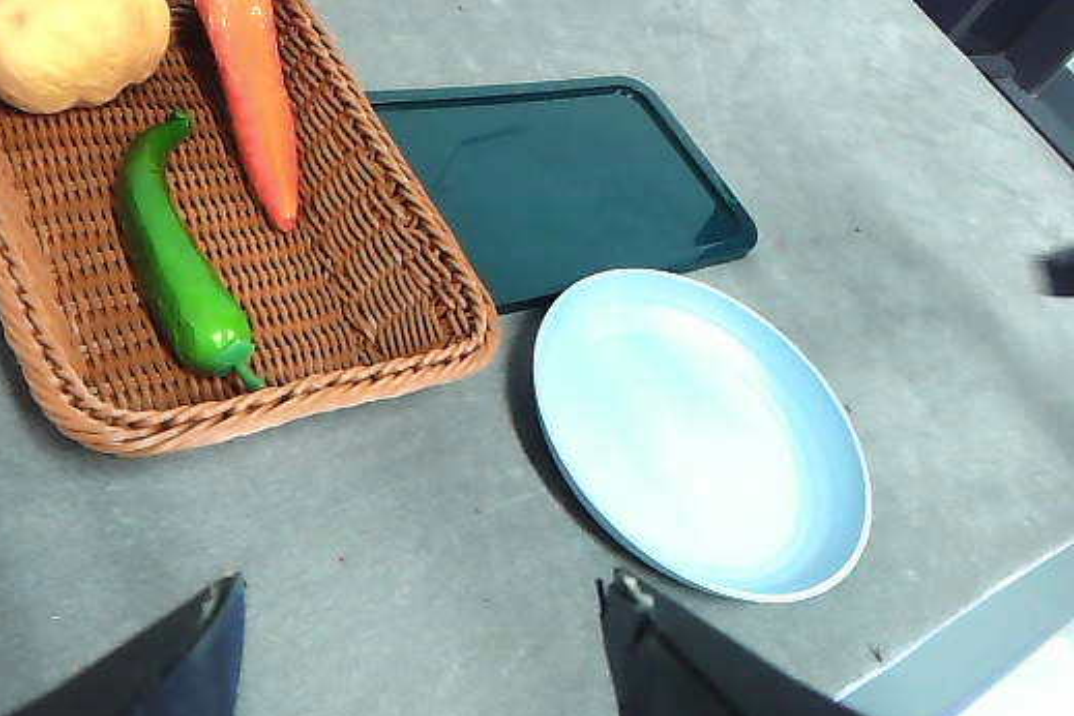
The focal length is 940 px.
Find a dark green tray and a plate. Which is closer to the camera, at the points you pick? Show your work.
Dark green tray: at (561, 183), depth ≈ 58.3 cm
Plate: at (704, 441), depth ≈ 51.1 cm
Comparison: 51.1 < 58.3
Closer to the camera: plate
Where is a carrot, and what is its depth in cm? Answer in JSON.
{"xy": [249, 3], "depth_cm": 45.4}
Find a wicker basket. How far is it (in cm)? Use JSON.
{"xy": [367, 303], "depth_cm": 44.8}
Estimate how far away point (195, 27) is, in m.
0.51
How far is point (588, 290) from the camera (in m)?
0.51
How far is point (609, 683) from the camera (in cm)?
40.7
